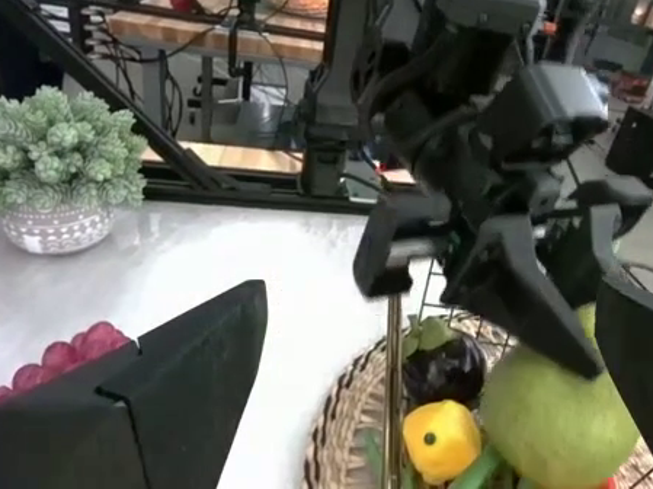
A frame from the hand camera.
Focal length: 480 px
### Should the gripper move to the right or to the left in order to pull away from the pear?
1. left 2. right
1.

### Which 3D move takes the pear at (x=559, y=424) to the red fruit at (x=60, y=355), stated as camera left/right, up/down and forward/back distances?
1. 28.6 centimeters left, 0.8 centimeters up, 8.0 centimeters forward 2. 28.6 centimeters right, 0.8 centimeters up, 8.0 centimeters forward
1.

